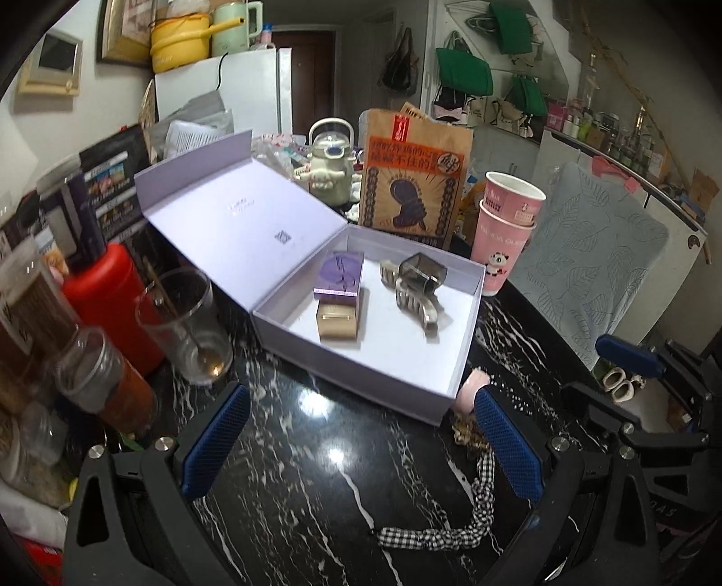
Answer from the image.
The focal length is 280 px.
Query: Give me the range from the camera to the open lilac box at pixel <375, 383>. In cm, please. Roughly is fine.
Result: 25
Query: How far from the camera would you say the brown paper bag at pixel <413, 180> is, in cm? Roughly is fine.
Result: 37
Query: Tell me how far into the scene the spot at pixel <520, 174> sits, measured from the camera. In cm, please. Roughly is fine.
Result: 176
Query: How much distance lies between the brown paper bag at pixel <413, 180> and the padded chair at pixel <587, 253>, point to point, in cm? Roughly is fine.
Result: 67
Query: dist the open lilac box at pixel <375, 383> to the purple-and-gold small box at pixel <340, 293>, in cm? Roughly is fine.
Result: 11
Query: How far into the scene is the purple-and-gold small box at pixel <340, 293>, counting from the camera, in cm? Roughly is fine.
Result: 31
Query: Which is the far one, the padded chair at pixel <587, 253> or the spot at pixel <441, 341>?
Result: padded chair at pixel <587, 253>
